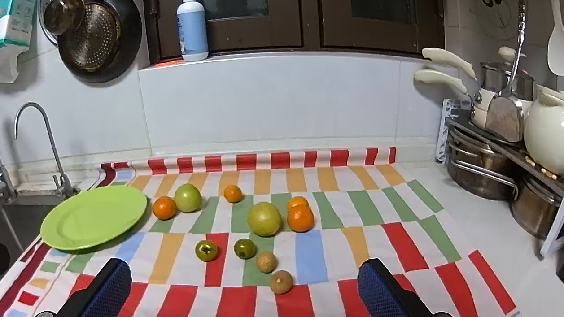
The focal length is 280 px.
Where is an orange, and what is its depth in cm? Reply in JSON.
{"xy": [301, 218], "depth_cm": 39.8}
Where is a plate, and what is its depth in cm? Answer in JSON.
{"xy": [94, 216], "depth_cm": 47.7}
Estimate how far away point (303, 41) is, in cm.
57.5
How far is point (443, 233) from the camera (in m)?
0.349
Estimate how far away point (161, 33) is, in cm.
57.7
